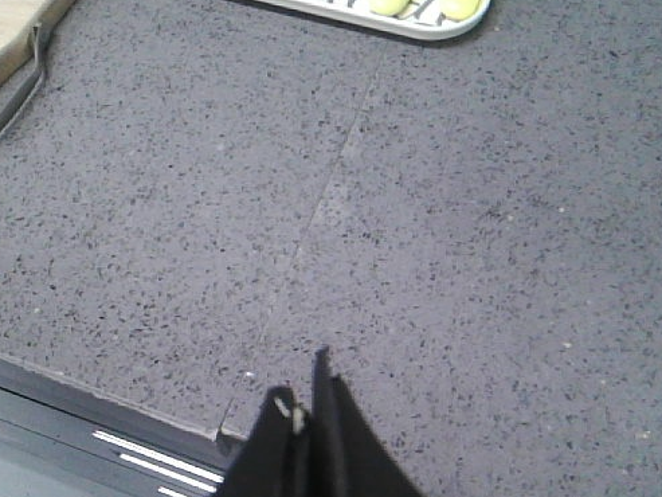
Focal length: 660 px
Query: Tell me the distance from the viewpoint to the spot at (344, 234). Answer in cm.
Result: about 32.1cm
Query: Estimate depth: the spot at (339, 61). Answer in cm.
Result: about 37.9cm
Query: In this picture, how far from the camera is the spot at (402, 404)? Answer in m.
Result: about 0.280m
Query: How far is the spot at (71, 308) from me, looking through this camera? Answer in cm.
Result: about 30.1cm
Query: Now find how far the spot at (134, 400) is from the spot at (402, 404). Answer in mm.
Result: about 114mm
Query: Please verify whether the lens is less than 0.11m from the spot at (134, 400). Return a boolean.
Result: false
